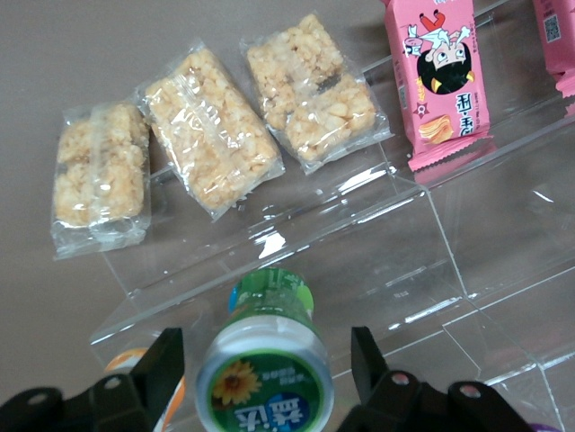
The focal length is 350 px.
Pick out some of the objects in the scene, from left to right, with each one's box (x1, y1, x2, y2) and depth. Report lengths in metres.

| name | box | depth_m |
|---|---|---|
| wrapped rice crispy bar | [51, 103, 150, 257] | 0.236 |
| clear acrylic display rack | [91, 0, 575, 430] | 0.306 |
| wrapped rice crispy bar | [146, 45, 284, 220] | 0.241 |
| green plastic bottle | [196, 268, 333, 432] | 0.130 |
| wrapped rice crispy bar | [246, 14, 391, 174] | 0.235 |
| pink snack packet | [382, 0, 490, 171] | 0.211 |

